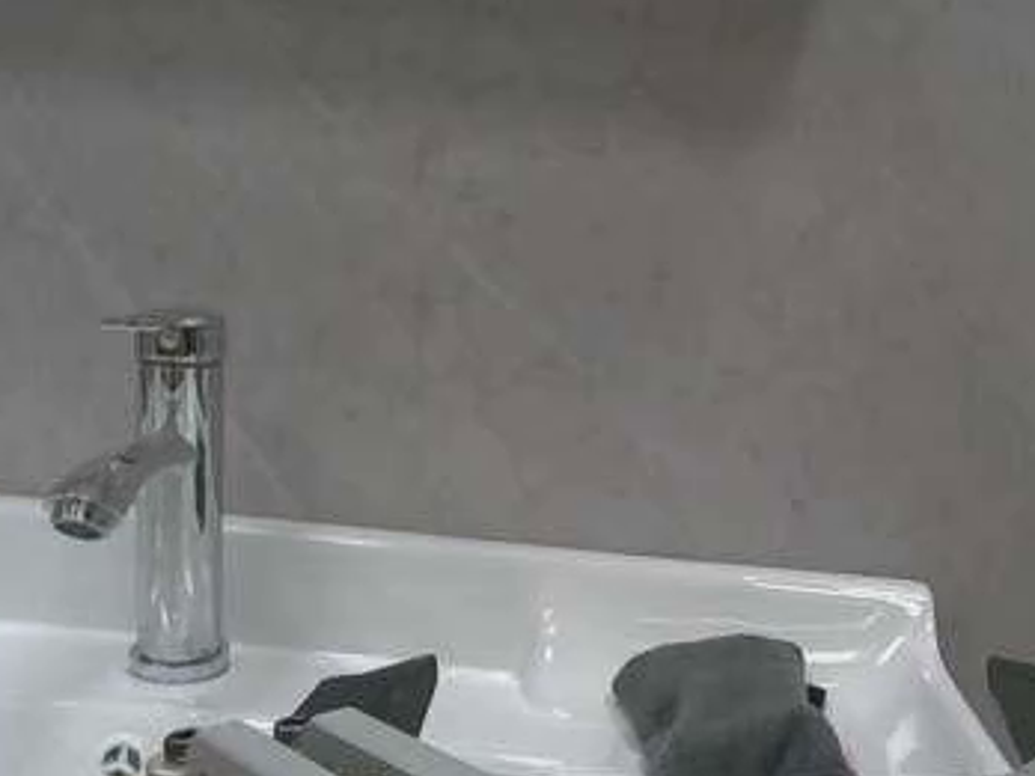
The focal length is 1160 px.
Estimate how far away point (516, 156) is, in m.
0.63
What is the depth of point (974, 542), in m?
0.66
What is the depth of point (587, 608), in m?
0.63
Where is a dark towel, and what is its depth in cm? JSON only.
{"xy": [727, 715], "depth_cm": 50.2}
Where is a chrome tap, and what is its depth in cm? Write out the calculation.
Pixel: (173, 492)
Opposite edges: (133, 316), (140, 676)
Size in the image = sqrt((140 - 133)^2 + (676 - 316)^2) = 360 px
True size ≈ 18.5 cm
Distance from the camera = focal length * true size / size in the image = 1160 * 18.5 / 360 = 59.6 cm
